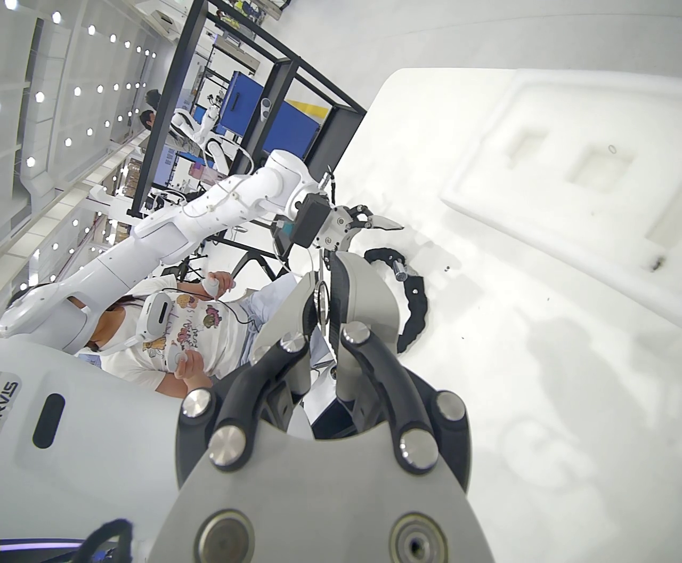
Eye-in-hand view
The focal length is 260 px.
the point at (86, 67) compared to the point at (566, 523), nearer - the point at (566, 523)
sensor-to-point at (529, 274) distance - 30.7 cm
spatial distance the point at (566, 523) to the point at (86, 67) - 649.0 cm
the point at (121, 281) depth estimate - 50.7 cm
